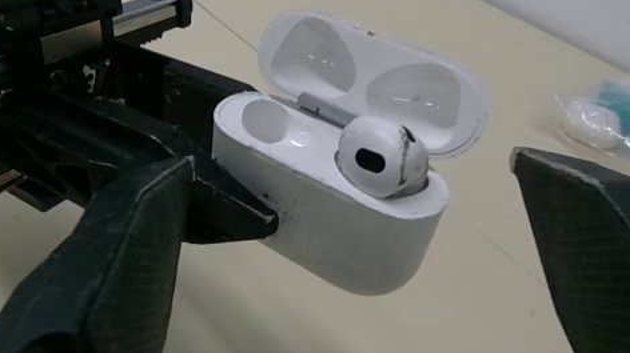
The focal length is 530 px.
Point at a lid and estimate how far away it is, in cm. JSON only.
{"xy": [318, 55], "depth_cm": 12.2}
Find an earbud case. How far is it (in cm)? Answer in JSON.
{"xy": [366, 243], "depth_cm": 9.9}
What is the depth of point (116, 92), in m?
0.164
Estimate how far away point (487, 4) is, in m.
0.751
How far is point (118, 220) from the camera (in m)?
0.071
